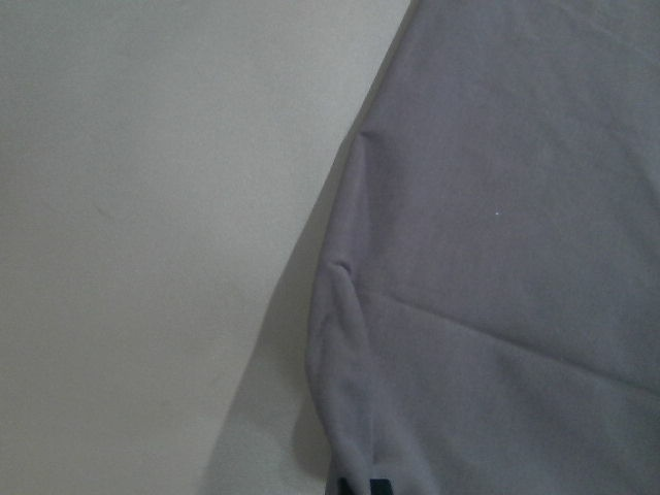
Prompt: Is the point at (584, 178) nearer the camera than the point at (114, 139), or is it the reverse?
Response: the point at (114, 139)

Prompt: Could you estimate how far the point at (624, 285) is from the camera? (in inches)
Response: approximately 9.1 inches

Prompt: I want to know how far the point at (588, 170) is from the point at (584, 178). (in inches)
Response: approximately 0.2 inches

